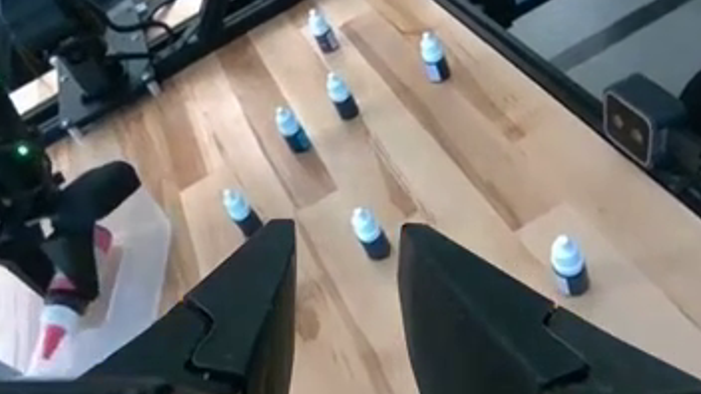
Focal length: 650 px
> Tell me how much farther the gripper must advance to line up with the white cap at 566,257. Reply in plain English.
Along where the gripper points, the separation between its tips and the white cap at 566,257 is 24.3 cm.
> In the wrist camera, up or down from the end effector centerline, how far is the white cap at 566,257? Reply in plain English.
On the wrist cam picture, the white cap at 566,257 is away from where the fingers aim, vertically, by 14.0 cm down.
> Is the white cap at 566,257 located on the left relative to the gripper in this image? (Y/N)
N
